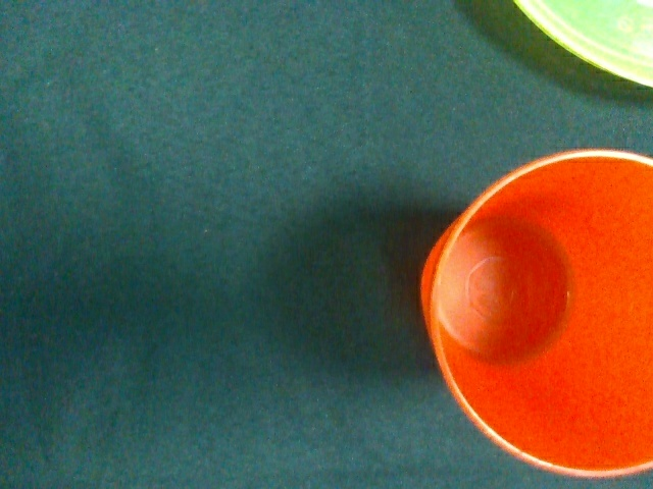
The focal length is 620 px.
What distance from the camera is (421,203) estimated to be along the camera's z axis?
231 millimetres

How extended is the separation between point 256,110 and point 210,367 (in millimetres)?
97

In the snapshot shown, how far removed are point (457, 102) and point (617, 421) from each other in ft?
0.400

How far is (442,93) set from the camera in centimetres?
23.0

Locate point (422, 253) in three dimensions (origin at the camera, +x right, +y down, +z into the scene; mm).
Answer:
(35, 3, 231)

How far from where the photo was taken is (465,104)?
0.756ft

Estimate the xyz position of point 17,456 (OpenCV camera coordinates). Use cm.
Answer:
(-11.4, 7.8, 23.0)

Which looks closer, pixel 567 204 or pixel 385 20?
pixel 567 204

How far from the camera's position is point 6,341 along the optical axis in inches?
9.07

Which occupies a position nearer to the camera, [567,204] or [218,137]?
[567,204]

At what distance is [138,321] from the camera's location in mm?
230

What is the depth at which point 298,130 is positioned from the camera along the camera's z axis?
231 mm

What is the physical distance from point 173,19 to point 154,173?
0.187ft

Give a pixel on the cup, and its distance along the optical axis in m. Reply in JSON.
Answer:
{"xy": [546, 316], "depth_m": 0.229}

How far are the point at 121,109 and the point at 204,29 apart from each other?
0.140ft

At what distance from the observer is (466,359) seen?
0.729ft

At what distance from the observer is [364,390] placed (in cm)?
23.0
